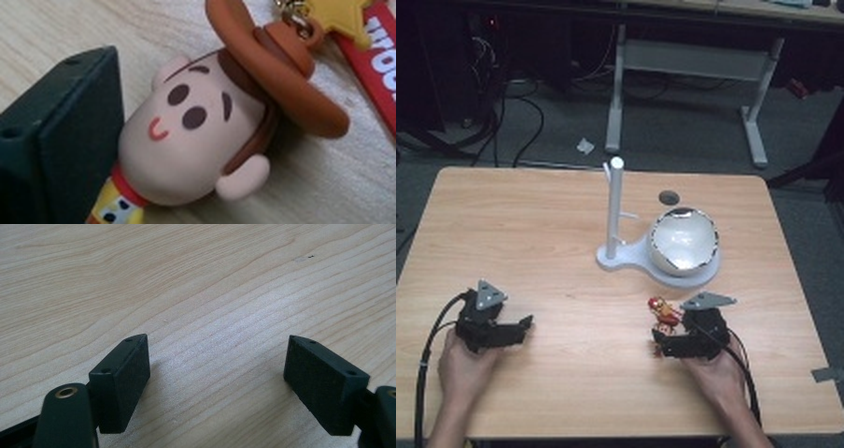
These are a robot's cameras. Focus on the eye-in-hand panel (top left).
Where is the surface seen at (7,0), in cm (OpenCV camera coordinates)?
(-5.4, -3.2, 13.5)

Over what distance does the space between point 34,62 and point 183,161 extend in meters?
0.058

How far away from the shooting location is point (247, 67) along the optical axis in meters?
0.089

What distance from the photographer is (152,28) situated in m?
0.123

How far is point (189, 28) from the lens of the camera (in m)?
0.122

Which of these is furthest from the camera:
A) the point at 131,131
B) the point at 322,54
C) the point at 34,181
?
the point at 322,54

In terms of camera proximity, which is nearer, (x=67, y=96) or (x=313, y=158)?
(x=67, y=96)

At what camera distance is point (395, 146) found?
0.102 m

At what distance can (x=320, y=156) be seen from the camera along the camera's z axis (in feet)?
0.342

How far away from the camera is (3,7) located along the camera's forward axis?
134 mm

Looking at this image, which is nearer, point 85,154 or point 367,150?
point 85,154

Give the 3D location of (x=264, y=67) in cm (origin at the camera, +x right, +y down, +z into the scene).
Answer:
(1.3, -0.9, 8.7)

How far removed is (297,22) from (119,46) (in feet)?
0.158

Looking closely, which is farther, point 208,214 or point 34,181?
point 208,214

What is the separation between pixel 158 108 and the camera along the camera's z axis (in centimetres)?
8.7

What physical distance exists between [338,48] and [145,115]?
5.4 cm

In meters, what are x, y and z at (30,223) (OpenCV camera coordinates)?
(-0.023, 0.015, 0.067)

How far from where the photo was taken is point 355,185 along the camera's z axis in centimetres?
10.1

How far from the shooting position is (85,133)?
0.254ft

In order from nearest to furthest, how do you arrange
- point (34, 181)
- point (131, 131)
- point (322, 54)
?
point (34, 181), point (131, 131), point (322, 54)

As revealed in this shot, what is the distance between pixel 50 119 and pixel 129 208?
0.038 metres

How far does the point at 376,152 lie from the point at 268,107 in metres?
0.030

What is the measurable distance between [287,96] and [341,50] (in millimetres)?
32
